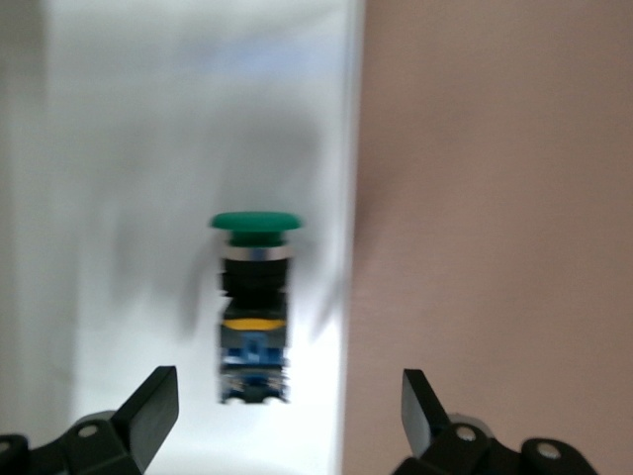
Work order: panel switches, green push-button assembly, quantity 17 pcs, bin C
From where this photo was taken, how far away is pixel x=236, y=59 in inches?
7.2in
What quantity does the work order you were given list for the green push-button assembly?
The work order lists 17 pcs.
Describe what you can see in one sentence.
A push-button switch with a green cap and a black and blue body lies on a shiny whitish surface beside a plain pinkish-brown area, with two black gripper fingers at the bottom of the view.
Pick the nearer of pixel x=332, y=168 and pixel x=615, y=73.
pixel x=332, y=168
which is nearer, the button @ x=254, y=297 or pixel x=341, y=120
the button @ x=254, y=297
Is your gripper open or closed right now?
My gripper is open.
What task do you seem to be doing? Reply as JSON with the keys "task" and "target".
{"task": "probably approaching an object to pick it up", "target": "push-button switch with a green cap"}
